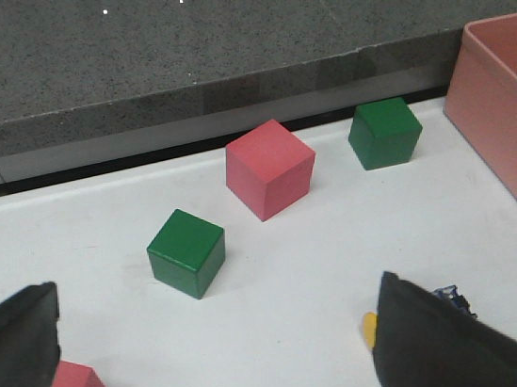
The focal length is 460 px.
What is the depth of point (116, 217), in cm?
46.6
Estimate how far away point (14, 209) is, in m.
0.478
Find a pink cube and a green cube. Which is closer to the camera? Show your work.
Pink cube: at (270, 168), depth ≈ 41.8 cm
Green cube: at (188, 251), depth ≈ 37.9 cm
Comparison: 37.9 < 41.8
Answer: green cube
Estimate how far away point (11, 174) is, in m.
0.483
